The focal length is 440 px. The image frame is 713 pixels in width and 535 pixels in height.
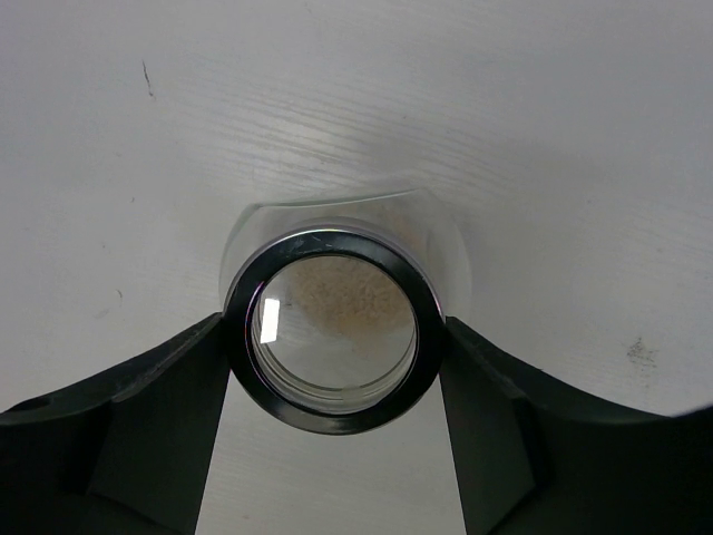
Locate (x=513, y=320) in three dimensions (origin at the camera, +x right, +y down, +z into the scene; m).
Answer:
(0.086, 0.024, 0.231)

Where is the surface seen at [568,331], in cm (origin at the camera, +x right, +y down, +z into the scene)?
(11.6, 3.0, 23.1)

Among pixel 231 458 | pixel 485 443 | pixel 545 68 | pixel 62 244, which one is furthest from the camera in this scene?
pixel 231 458

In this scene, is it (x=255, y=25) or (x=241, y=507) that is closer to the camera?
(x=255, y=25)

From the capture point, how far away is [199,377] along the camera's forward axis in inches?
4.57

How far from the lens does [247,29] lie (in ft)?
0.680

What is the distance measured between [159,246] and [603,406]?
0.722ft

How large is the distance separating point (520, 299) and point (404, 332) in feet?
0.208

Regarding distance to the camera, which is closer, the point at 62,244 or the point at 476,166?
the point at 476,166

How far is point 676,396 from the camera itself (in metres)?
0.235

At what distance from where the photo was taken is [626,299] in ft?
0.739

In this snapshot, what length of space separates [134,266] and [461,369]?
19.4cm

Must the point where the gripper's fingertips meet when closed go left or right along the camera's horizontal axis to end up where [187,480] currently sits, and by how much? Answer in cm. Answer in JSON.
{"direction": "left", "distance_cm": 3.6}

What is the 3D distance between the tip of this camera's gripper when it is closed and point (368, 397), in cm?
2.7

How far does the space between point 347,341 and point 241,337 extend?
0.110 meters

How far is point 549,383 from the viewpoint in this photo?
0.087m

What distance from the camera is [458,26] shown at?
0.202m

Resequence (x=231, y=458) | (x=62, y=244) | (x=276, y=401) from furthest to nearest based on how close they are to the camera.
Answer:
(x=231, y=458)
(x=62, y=244)
(x=276, y=401)

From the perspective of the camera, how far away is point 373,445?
0.253m

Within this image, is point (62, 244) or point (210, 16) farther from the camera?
point (62, 244)

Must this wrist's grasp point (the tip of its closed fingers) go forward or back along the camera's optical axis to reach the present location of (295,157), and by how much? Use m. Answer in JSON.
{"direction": "forward", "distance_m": 0.070}

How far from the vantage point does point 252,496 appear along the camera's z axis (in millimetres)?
266

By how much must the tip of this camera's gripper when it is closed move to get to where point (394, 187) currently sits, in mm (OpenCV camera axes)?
(27, -61, 70)

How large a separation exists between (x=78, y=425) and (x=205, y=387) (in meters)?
0.056

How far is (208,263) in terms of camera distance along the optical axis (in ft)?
0.768

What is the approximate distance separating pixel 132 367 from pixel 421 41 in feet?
0.619

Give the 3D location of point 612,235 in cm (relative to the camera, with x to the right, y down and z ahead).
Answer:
(13.2, -2.0, 21.9)
